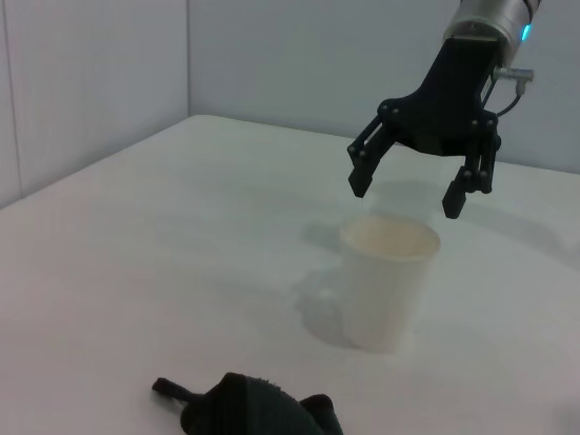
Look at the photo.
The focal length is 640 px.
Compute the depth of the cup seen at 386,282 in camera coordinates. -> The camera is separated from the cup seen at 386,282 by 427 mm.
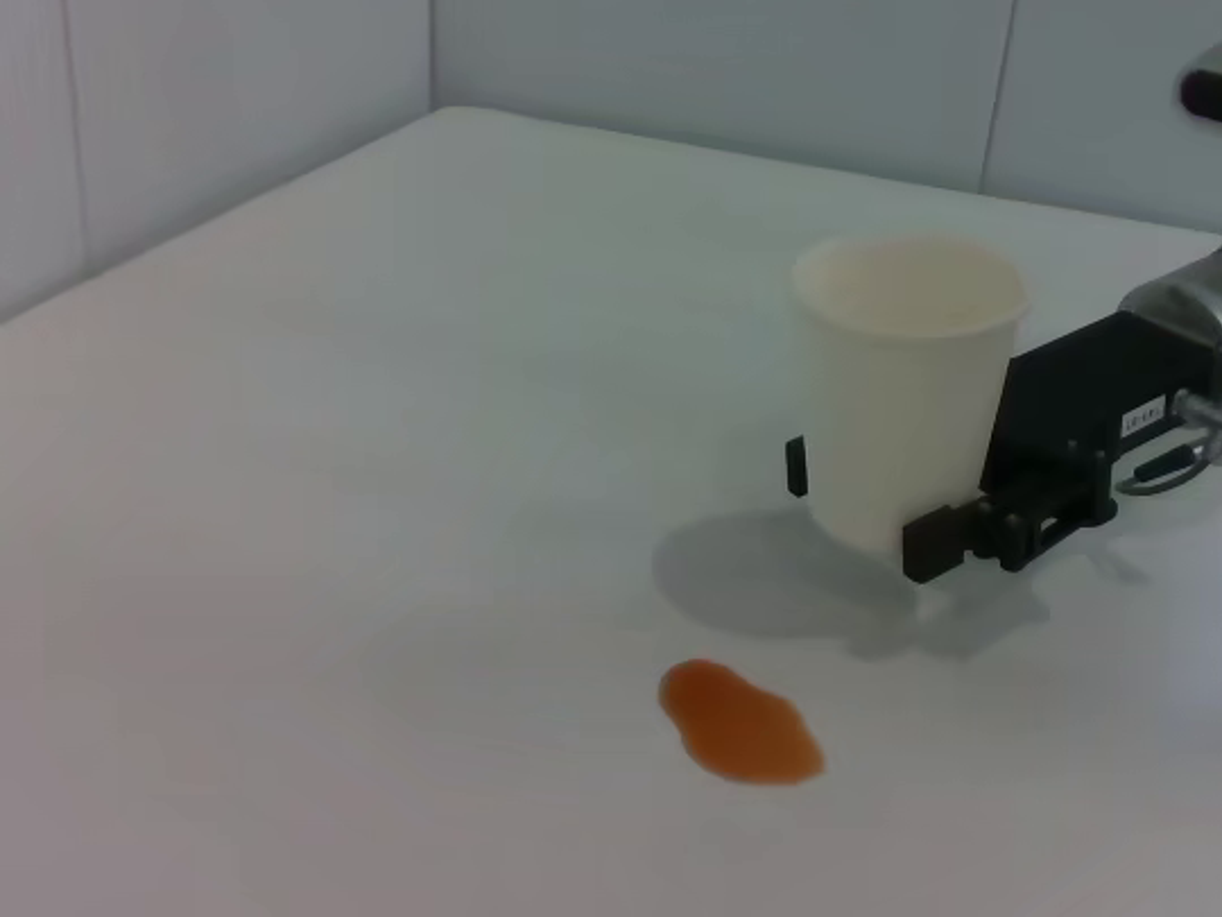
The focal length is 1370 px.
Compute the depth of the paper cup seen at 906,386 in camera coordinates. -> The camera is separated from the paper cup seen at 906,386 by 405 mm.
